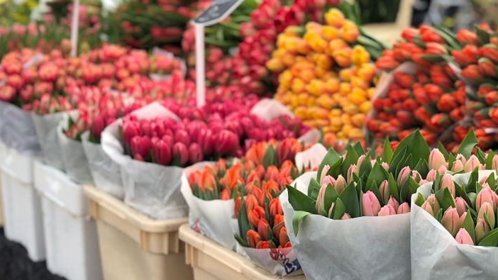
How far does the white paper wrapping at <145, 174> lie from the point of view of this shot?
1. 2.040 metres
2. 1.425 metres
1.
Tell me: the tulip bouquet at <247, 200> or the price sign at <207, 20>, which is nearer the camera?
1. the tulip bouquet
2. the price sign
1.
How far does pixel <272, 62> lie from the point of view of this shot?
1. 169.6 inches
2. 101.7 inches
2.
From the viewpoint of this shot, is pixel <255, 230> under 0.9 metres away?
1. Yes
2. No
2.
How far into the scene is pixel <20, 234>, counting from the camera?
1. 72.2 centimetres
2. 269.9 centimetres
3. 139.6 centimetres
2.
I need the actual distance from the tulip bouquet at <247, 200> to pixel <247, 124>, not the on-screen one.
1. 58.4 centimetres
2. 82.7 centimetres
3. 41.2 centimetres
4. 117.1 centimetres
3.
